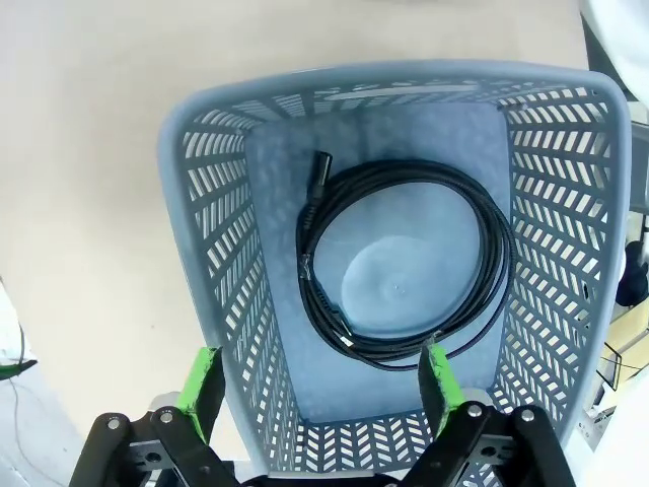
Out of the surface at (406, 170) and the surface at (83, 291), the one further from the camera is the surface at (83, 291).
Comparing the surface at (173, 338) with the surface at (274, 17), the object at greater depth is the surface at (173, 338).
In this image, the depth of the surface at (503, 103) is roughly 0.231 meters.
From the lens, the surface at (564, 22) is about 0.220 meters away.
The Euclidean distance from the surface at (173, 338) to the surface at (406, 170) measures 0.242 meters.
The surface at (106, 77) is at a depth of 0.228 meters.
